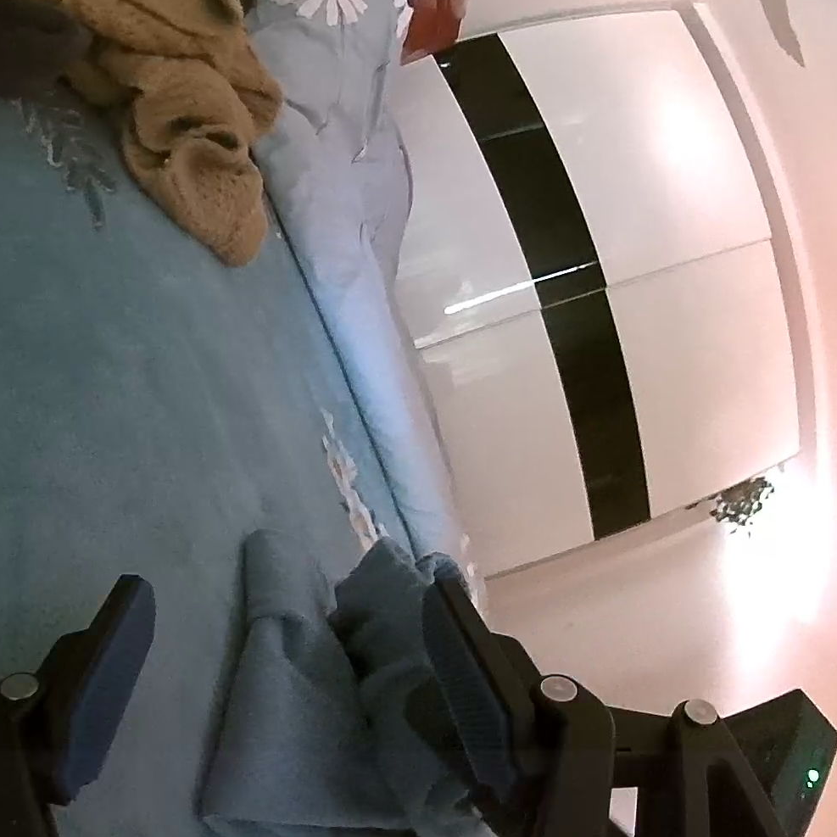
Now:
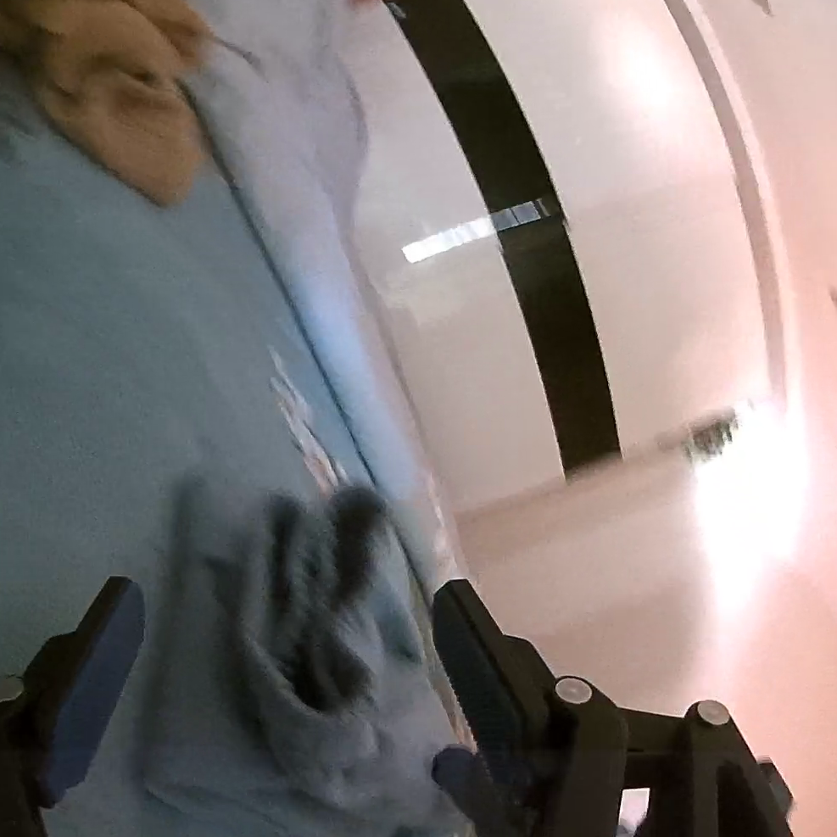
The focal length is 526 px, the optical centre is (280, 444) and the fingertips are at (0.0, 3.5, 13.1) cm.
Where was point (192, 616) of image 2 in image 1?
[253, 665]
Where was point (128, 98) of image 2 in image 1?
[206, 160]
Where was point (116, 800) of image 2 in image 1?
[175, 830]
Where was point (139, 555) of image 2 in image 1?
[203, 601]
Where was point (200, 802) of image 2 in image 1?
[248, 836]
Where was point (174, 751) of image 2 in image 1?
[229, 788]
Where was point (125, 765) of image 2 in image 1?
[188, 799]
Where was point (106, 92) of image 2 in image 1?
[186, 153]
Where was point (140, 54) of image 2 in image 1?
[220, 118]
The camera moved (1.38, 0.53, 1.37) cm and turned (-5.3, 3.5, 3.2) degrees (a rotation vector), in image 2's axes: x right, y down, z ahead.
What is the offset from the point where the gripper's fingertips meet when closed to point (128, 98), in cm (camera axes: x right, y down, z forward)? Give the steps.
Same point in image 1: (206, 160)
Lens distortion: too large to triangulate
Estimated depth ≈ 22.6 cm
Right of the camera ≈ -8.1 cm
Down from the camera ≈ -18.4 cm
From the fingertips = (right, down, depth) - fingertips = (-8.1, -18.4, 22.6) - (0.0, 3.5, 13.1) = (-8.1, -21.9, 9.5) cm
Would closing now pinch that exact spot? no
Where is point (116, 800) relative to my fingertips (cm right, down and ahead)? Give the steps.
Same point in image 1: (175, 830)
Lens distortion: too large to triangulate
Estimated depth ≈ 11.6 cm
Right of the camera ≈ -4.5 cm
Down from the camera ≈ 9.9 cm
From the fingertips = (right, down, depth) - fingertips = (-4.5, 9.9, 11.6) - (0.0, 3.5, 13.1) = (-4.5, 6.4, -1.5) cm
Would closing now pinch that exact spot? no
